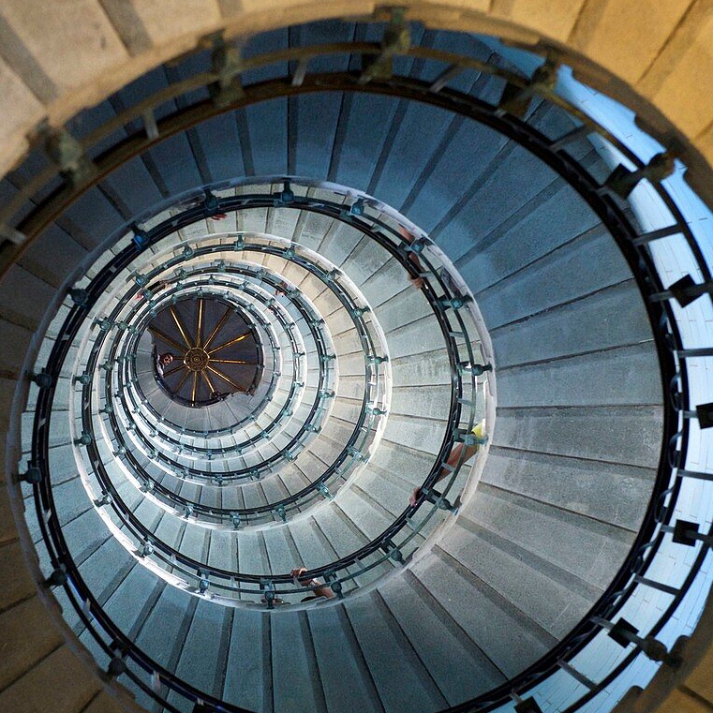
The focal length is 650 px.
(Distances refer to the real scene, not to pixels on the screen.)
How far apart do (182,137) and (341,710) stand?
7.81 metres

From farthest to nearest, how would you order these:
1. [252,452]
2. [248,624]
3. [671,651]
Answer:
[252,452]
[248,624]
[671,651]

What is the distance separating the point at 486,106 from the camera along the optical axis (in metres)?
4.80

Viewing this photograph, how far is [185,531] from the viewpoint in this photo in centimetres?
1250

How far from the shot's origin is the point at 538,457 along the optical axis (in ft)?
26.3

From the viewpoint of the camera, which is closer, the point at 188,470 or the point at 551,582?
the point at 551,582

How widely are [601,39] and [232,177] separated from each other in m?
4.11

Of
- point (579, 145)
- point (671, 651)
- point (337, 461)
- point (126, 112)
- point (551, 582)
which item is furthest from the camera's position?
point (337, 461)

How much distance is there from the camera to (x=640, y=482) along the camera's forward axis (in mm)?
7417

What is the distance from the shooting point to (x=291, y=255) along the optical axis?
38.9 ft

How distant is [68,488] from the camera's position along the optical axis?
8306mm

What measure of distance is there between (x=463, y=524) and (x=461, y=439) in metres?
1.21

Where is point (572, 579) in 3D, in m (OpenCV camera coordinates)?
(2.55, 2.65, 7.89)

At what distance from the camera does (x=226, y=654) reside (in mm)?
9648

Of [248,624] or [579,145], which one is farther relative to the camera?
[248,624]

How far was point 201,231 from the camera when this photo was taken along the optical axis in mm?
10365

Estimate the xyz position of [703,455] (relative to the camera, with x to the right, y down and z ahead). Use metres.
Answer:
(3.17, 0.92, 6.25)

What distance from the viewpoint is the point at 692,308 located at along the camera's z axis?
236 inches

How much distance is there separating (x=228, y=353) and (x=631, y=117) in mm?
17991

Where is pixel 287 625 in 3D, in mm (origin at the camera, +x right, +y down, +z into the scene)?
(-1097, 4222, 10052)

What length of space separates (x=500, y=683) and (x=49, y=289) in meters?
7.21

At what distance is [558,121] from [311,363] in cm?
1096

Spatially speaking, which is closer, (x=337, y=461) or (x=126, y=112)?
(x=126, y=112)
